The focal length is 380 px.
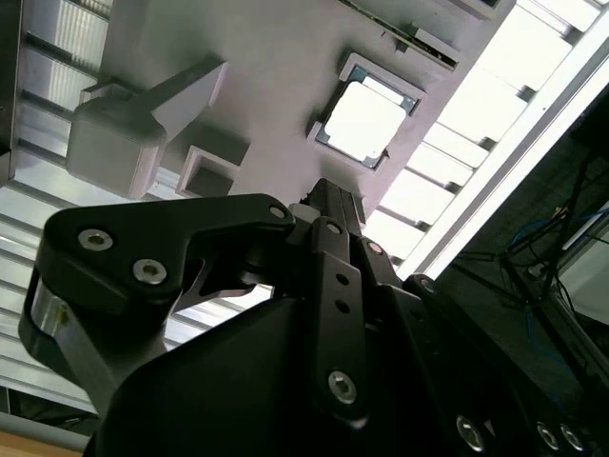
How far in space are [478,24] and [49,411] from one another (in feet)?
7.042

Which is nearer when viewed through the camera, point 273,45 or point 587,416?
point 273,45

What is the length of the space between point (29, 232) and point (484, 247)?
1309 mm

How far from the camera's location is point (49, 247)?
0.071m

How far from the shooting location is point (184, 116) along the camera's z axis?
197 mm

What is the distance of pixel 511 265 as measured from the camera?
114.5 cm

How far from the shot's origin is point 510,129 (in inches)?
10.48

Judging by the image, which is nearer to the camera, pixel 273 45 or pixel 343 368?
pixel 343 368

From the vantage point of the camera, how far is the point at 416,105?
0.242 meters

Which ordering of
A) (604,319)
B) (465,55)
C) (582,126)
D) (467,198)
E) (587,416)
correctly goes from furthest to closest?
(587,416)
(604,319)
(582,126)
(467,198)
(465,55)

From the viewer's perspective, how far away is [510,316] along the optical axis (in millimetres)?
1454

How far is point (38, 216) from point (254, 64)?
0.230 m

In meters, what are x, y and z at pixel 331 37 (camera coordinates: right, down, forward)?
(0.018, -0.117, 0.234)

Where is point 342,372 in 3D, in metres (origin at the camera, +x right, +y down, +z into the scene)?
(0.007, 0.027, 0.068)

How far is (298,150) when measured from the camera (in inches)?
10.81

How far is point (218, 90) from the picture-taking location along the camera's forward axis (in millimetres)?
253

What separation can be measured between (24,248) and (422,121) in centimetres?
35.6
